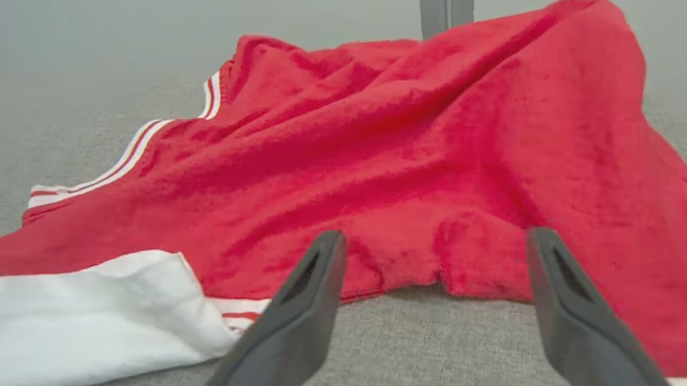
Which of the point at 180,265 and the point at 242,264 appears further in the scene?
the point at 242,264

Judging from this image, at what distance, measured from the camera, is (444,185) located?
0.748 ft

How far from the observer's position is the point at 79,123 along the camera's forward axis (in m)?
0.377

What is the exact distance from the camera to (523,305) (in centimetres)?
17.9

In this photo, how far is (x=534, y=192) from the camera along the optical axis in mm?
190

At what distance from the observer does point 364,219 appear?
212 millimetres

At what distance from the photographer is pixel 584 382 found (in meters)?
0.069

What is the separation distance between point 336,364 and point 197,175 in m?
0.119

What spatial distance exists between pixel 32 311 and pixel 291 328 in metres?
0.185

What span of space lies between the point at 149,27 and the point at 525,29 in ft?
2.448

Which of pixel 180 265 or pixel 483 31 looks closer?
pixel 180 265

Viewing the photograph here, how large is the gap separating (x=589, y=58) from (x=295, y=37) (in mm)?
597

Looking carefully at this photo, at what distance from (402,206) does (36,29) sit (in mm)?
986

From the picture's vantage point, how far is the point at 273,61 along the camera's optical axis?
1.113 ft

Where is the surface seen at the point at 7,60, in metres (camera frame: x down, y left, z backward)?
(-0.271, 0.682, -1.025)

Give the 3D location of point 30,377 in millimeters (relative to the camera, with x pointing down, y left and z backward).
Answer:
(73, 122, -193)

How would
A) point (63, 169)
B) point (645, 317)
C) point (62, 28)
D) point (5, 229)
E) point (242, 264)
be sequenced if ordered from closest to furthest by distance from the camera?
point (645, 317)
point (242, 264)
point (5, 229)
point (63, 169)
point (62, 28)

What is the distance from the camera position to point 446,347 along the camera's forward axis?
0.172 meters

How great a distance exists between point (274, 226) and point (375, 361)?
0.081 m

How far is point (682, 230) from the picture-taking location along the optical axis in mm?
161

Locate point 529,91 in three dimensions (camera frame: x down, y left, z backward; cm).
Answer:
(-5.2, -9.4, -21.9)

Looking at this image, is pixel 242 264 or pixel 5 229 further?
pixel 5 229

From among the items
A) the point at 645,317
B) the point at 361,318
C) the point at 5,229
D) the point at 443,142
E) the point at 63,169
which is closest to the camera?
the point at 645,317
